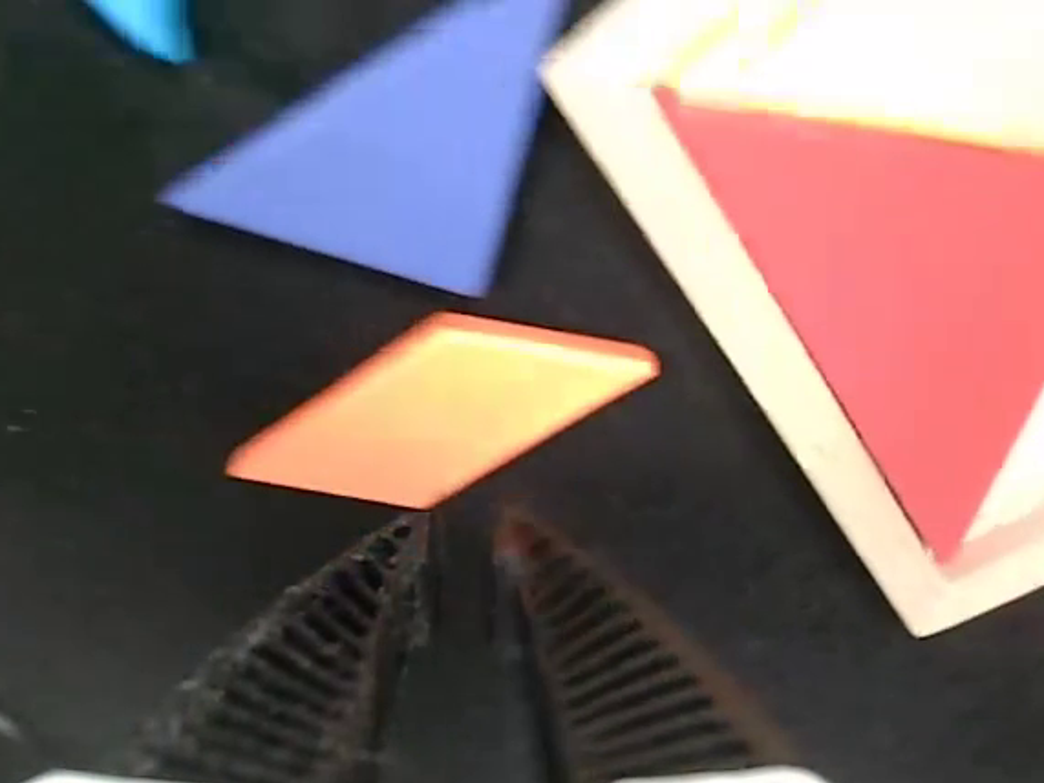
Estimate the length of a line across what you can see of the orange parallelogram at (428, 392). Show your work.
True size ≈ 2.9 cm
Opposite edges: (397, 338), (478, 478)
Size in the image = √((478 - 397)² + (478 - 338)²) = 162 px
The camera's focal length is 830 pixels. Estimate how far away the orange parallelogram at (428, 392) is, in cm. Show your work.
Distance = focal length × true size / size in the image = 830 × 2.9 / 162 = 14.9 cm
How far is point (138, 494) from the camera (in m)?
0.155
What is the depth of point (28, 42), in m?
0.117
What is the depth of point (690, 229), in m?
0.122
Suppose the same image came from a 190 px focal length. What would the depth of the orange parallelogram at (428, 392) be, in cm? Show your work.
Distance = focal length × true size / size in the image = 190 × 2.9 / 162 = 3.4 cm
